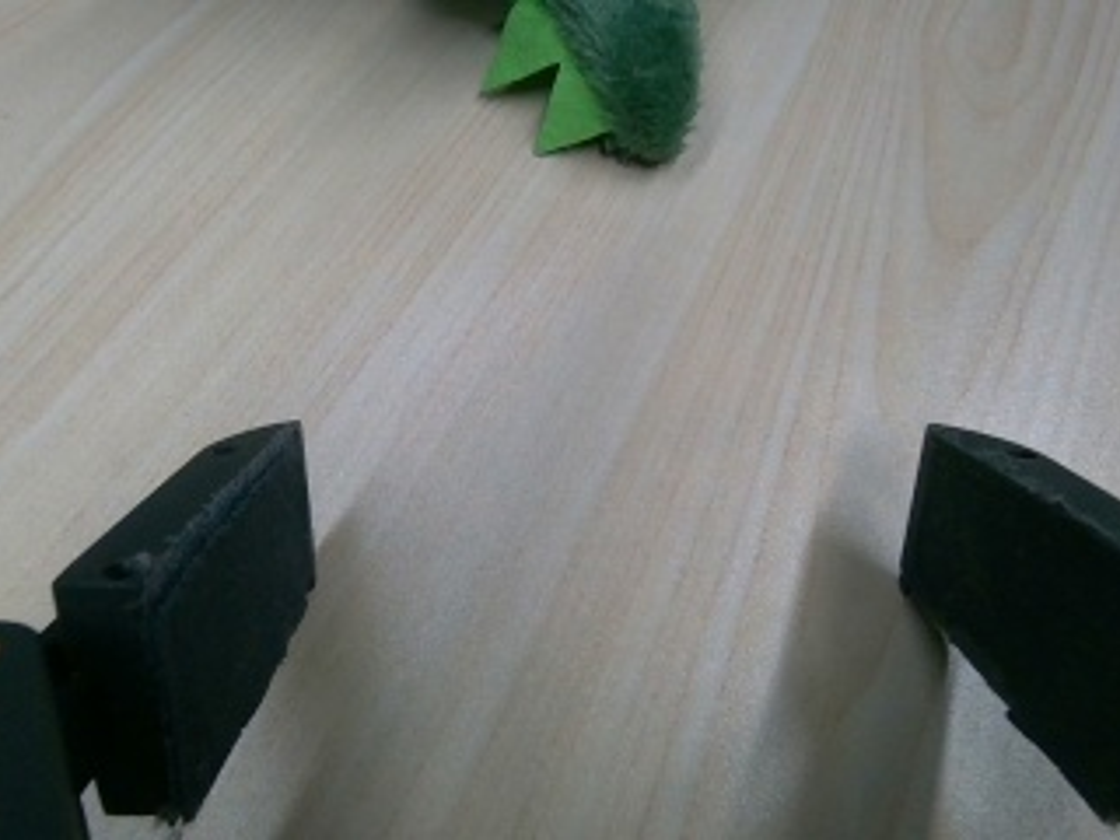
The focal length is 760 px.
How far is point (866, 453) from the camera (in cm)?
11.3
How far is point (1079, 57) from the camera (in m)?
0.155
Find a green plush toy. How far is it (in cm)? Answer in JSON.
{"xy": [617, 43], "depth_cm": 12.8}
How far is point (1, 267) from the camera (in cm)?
12.8
